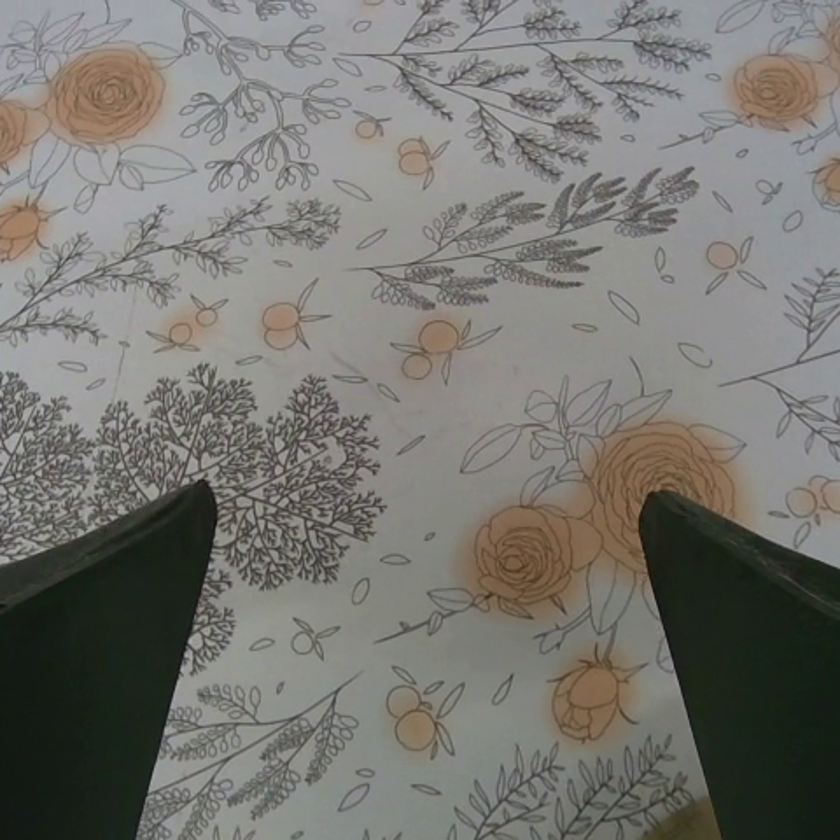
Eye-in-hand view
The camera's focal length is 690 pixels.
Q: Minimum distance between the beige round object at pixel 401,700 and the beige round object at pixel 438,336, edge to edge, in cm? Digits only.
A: 9.3
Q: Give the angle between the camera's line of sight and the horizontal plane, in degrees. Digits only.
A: 75
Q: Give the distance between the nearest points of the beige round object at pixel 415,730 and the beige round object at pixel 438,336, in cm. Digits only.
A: 9.9
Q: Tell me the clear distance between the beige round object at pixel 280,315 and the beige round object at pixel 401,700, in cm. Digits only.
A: 10.6
